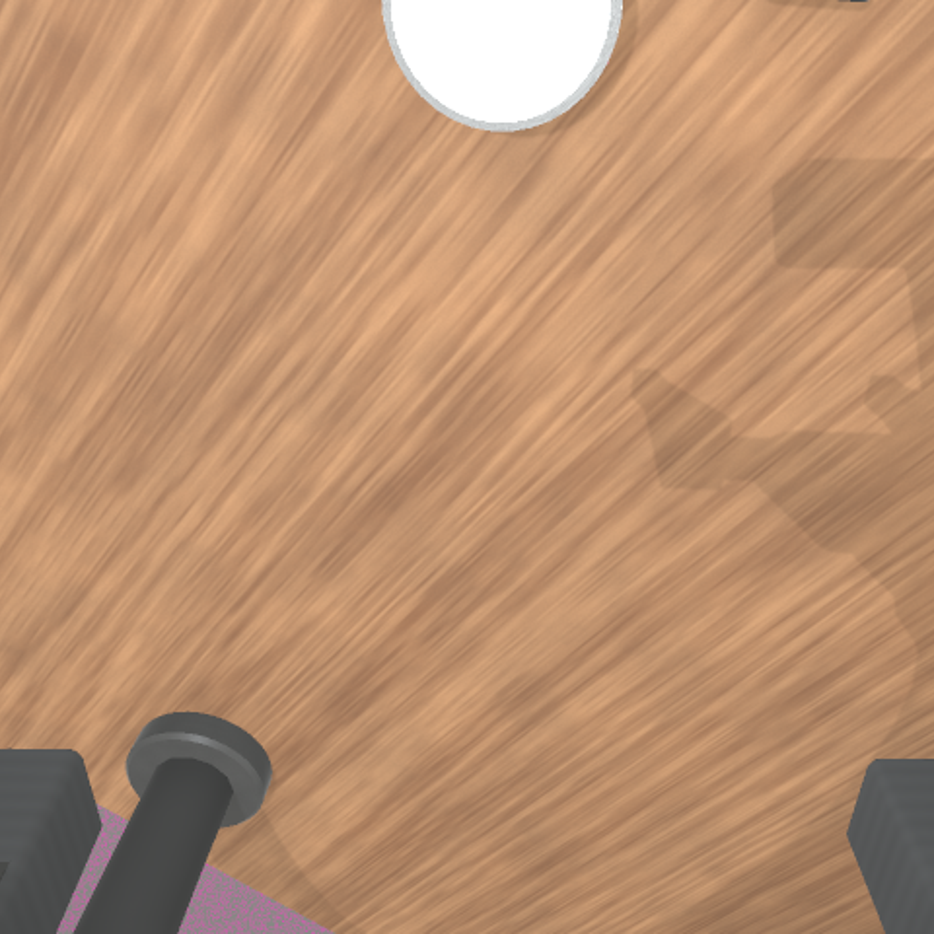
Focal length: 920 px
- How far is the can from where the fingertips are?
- 30 cm
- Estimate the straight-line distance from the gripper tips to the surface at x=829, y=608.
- 44 cm
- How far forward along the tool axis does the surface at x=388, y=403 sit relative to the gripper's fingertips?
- 34 cm
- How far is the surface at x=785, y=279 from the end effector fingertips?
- 35 cm
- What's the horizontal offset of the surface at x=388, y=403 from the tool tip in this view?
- Left 5 cm
